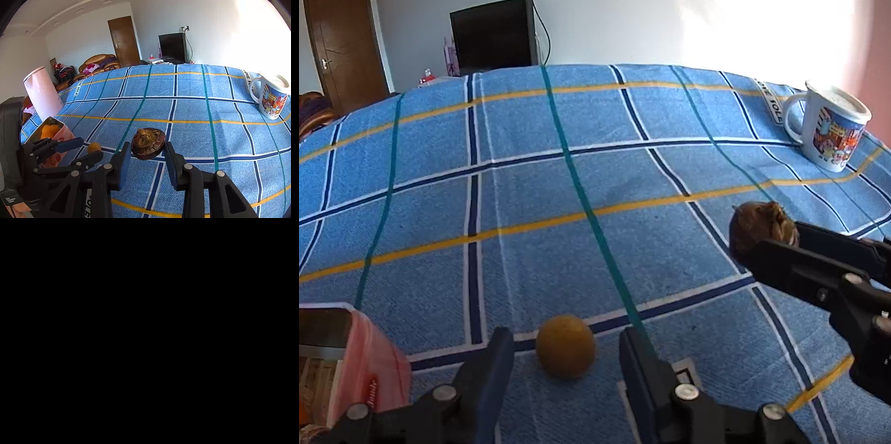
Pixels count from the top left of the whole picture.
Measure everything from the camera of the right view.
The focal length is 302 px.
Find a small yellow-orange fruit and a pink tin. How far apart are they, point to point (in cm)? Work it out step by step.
Small yellow-orange fruit: at (564, 352), depth ≈ 11.7 cm
Pink tin: at (377, 356), depth ≈ 10.0 cm
Gap in the image plane ≈ 7.6 cm
Depth gap = 11.7 − 10.0 = 1.7 cm
Total distance = √(gap in the image plane² + depth gap²) = √(7.6² + 1.7²) = 7.8 cm
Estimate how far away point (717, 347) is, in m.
0.131
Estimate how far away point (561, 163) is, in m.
0.239
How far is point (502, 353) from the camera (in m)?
0.093
